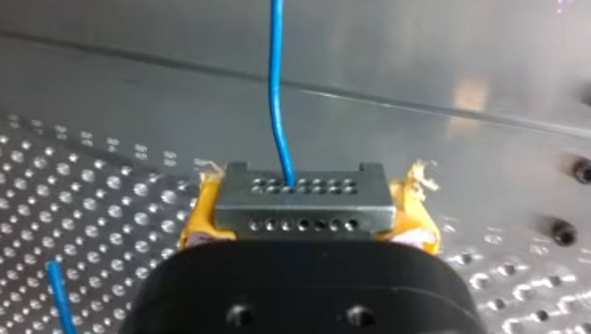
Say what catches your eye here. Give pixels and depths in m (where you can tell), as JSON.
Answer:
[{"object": "connector", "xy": [301, 197], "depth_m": 0.119}, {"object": "blue cable", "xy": [278, 71]}]

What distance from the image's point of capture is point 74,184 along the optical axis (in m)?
0.316

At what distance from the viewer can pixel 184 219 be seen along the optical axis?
0.956ft

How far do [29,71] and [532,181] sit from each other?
290mm

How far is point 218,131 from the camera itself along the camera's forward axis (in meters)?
0.263

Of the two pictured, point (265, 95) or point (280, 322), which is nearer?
point (280, 322)

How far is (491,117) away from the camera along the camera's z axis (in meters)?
0.209

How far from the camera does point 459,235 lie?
23.1 centimetres

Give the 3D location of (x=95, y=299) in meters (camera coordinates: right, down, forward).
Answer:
(-0.142, 0.094, 0.344)

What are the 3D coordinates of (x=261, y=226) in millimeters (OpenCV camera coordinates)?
(-9, 15, 118)

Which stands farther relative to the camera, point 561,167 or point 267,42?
point 267,42

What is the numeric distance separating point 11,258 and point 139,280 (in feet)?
0.383

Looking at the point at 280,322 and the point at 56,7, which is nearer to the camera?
the point at 280,322

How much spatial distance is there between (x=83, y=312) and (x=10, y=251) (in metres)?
0.074

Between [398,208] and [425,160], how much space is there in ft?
0.359

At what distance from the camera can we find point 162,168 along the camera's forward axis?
0.934 feet

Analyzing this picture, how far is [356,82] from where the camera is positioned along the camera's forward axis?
0.740 feet

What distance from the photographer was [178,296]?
0.077m
